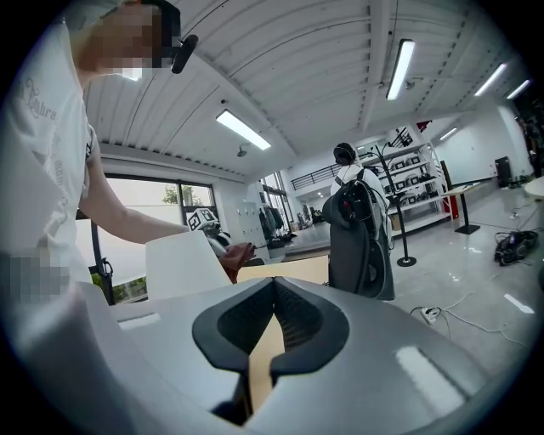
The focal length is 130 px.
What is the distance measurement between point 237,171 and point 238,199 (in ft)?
2.755

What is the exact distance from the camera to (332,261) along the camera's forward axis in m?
0.657

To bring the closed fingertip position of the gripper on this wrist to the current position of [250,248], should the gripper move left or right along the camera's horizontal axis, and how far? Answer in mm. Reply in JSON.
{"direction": "left", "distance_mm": 66}

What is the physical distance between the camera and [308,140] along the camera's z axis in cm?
295.2

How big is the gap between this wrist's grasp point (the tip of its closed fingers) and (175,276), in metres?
0.207

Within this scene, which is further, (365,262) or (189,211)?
(189,211)

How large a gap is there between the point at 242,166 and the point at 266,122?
1.826m

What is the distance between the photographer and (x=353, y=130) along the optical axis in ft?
8.792

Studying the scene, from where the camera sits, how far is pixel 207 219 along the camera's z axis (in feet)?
1.322

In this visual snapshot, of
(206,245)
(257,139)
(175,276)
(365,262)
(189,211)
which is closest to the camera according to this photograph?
(175,276)

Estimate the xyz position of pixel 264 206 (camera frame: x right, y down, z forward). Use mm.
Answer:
(-335, -280, 4367)

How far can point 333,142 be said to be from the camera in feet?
9.674

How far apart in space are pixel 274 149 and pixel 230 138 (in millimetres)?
1181

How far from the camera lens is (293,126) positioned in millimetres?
2317

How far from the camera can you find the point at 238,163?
322.7cm

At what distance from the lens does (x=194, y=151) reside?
219.3 cm

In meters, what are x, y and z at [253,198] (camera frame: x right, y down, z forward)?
(-0.723, -0.579, 4.396)

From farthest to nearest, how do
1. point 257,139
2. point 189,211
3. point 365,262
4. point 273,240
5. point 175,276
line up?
point 273,240
point 189,211
point 257,139
point 365,262
point 175,276

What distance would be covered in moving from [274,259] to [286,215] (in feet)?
6.935

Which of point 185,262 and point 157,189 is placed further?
point 157,189

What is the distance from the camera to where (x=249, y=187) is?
4.367 metres

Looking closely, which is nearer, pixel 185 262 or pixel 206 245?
pixel 185 262

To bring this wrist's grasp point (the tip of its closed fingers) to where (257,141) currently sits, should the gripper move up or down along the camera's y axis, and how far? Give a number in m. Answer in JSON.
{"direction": "up", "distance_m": 1.310}

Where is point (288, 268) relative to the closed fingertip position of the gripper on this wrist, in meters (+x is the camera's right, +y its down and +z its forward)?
(0.107, 0.328, 0.777)

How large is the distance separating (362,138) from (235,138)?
122.89 inches

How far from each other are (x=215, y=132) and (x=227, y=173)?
1.548 metres

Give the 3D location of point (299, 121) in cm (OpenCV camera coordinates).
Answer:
(49.7, -185.4, 221.1)
